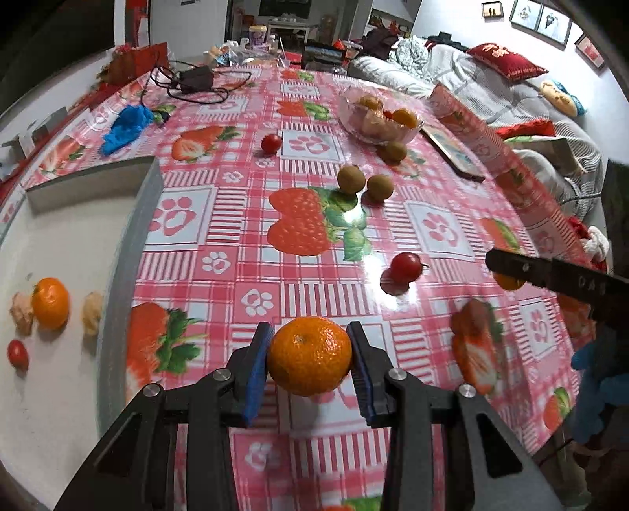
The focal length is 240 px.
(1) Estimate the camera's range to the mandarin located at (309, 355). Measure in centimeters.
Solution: 9.0 centimeters.
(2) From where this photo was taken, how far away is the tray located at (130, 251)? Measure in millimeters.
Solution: 124 millimeters.
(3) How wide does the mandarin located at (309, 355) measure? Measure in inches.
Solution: 1.4 inches.
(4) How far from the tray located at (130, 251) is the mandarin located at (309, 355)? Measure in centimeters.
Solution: 12.8 centimeters.
